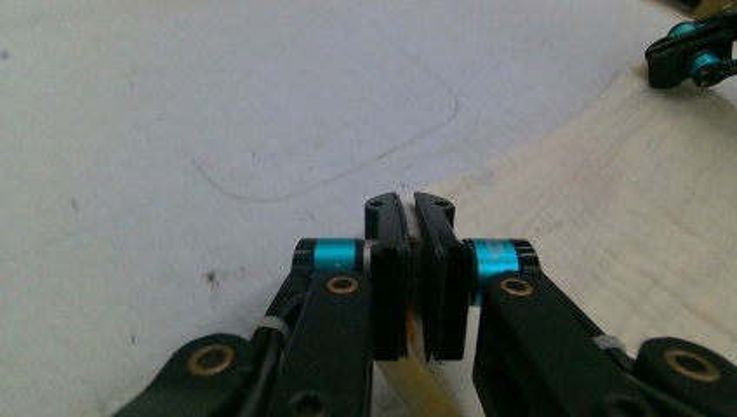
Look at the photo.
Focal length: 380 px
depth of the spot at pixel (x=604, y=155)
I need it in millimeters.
208 mm
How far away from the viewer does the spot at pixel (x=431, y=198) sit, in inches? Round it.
4 in
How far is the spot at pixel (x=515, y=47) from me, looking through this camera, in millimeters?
270 mm
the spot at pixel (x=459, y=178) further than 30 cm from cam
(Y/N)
N
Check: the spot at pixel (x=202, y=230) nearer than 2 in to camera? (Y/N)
N
